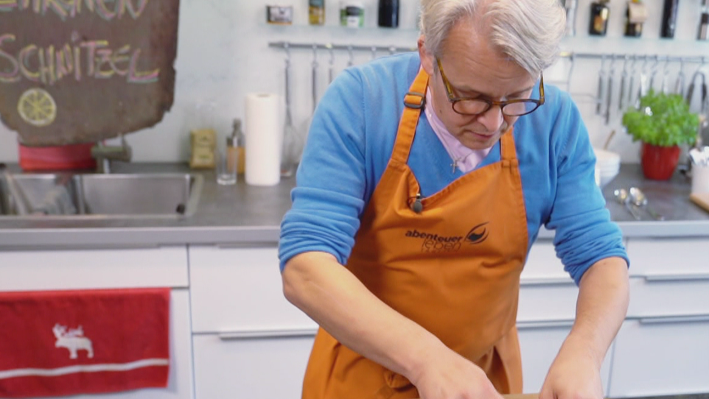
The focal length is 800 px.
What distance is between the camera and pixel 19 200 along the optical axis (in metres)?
2.65

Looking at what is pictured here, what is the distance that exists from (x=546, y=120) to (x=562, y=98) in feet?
0.19

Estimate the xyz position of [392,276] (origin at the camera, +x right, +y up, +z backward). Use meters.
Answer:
(0.07, -0.13, -1.39)

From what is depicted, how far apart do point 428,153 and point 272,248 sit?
1.01m

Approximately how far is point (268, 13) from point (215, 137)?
454 mm

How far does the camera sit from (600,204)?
137 centimetres

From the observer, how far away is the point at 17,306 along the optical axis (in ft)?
7.20

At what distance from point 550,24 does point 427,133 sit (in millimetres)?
336

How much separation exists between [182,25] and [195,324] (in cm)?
104

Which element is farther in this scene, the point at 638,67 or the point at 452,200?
the point at 638,67

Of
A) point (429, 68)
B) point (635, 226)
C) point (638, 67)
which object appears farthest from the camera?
point (638, 67)

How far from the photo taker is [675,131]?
8.61ft

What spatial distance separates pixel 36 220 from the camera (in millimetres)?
2209

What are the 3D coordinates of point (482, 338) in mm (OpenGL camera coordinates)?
(236, -256, -1449)

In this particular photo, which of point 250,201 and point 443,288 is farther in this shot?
point 250,201

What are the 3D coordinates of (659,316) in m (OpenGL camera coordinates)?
(0.96, -0.37, -2.45)

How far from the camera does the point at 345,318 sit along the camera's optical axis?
1.14m

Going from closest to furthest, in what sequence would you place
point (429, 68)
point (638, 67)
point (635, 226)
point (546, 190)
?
point (429, 68)
point (546, 190)
point (635, 226)
point (638, 67)

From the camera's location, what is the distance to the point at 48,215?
88.6 inches

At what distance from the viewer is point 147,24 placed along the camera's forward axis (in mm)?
2550

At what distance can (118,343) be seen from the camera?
225 centimetres

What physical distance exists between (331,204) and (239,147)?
5.04 ft
